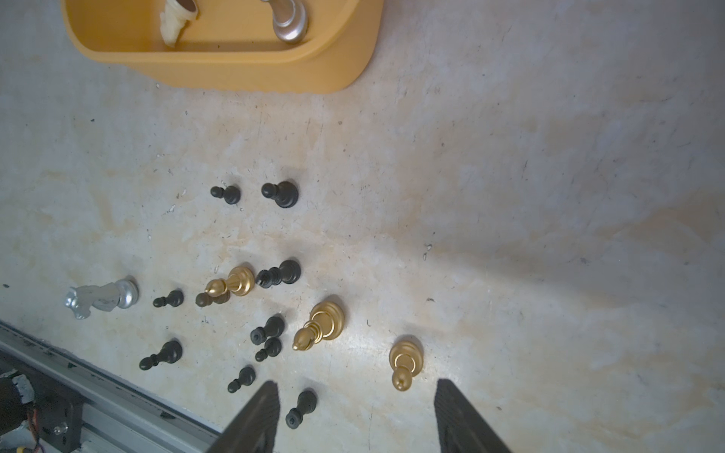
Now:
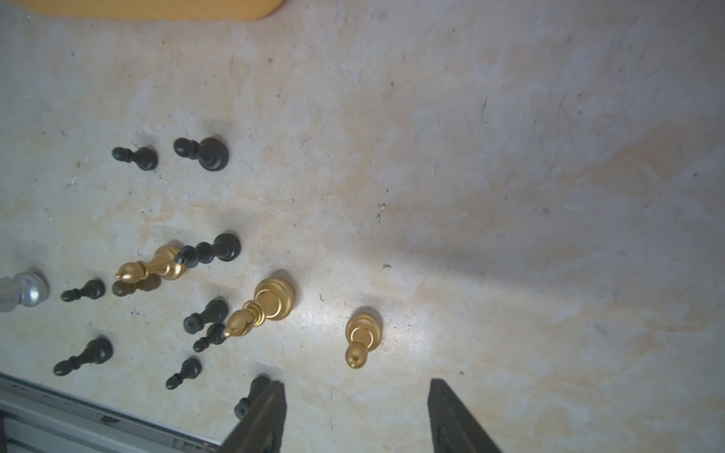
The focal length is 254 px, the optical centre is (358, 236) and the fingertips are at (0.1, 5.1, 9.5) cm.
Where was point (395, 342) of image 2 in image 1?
[434, 372]
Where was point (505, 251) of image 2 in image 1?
[544, 295]
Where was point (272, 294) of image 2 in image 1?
[326, 316]
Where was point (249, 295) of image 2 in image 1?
[304, 314]
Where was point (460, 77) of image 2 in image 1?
[503, 141]
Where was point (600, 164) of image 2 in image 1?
[638, 221]
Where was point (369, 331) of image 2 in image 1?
[412, 358]
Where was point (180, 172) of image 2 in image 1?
[257, 207]
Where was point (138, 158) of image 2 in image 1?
[227, 195]
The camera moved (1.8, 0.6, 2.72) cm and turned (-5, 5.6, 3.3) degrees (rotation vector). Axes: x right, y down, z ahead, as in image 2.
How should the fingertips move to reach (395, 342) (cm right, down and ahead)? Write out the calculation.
In image 1: (434, 372)
Lens distortion: small
Without the rotation = (434, 372) rotated by (5, -5.6, -3.3) degrees = (412, 338)
Parallax in x = 412 - 395 = 17 px
Pixels from centre = 412 - 358 = 54 px
Depth = (focal length * move right - pixels from centre * move ahead) / parallax = (254 * 1.8 - 54 * 2.72) / 17 = (457.2 - 146.88) / 17 = 310.32 / 17 = 18.3 cm
Right of the camera: about 2.6 cm
Down from the camera: about 7.1 cm
From the fingertips = (right, down, depth) - fingertips = (2.6, 7.1, 18.3) - (0.1, 5.1, 9.5) = (2.5, 2.0, 8.8) cm
Between the fingers? no
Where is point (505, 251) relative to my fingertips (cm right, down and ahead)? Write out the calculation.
In image 1: (544, 295)
Lens distortion: small, but non-square pixels can throw off triangulation
Estimated depth: about 15.9 cm
Right of the camera = (x - centre x) * depth / focal length = (505 - 358) * 15.9 / 254 = 9.2 cm
Down from the camera = (y - centre y) * depth / focal length = (251 - 236) * 15.9 / 254 = 0.9 cm
From the fingertips = (right, down, depth) - fingertips = (9.2, 0.9, 15.9) - (0.1, 5.1, 9.5) = (9.1, -4.2, 6.4) cm
Between the fingers? no
